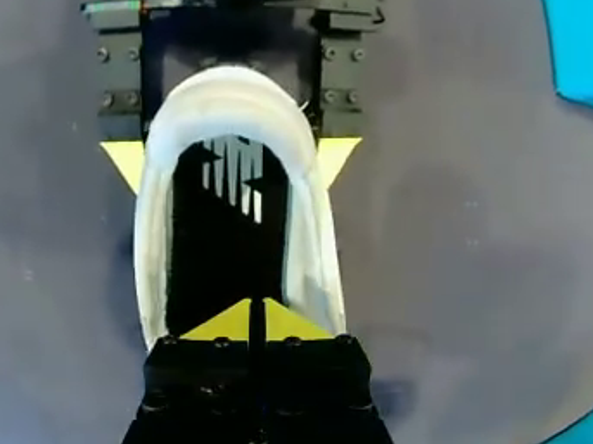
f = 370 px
Estimate, in the real 3D scene, the distance from the spot at [412, 163] to the spot at [401, 299].
(A) 4.5 cm
(B) 9.2 cm
(C) 1.1 cm
(D) 2.2 cm
B
Estimate, in the real 3D scene, the distance from the spot at [9, 82] to the spot at [80, 42].
(A) 5.8 cm
(B) 23.5 cm
(C) 11.7 cm
(D) 47.2 cm
A
Estimate, in the real 3D scene, the distance from the spot at [445, 73] to the spot at [414, 139].
(A) 17.3 cm
(B) 5.3 cm
(C) 9.6 cm
(D) 3.0 cm
B
In this picture, how far from the camera is the spot at [497, 170]?
(A) 13.1 cm
(B) 78.9 cm
(C) 43.4 cm
(D) 23.8 cm
D
Find the distance between the spot at [80, 42] and the camera.
(A) 10.1 cm
(B) 17.4 cm
B
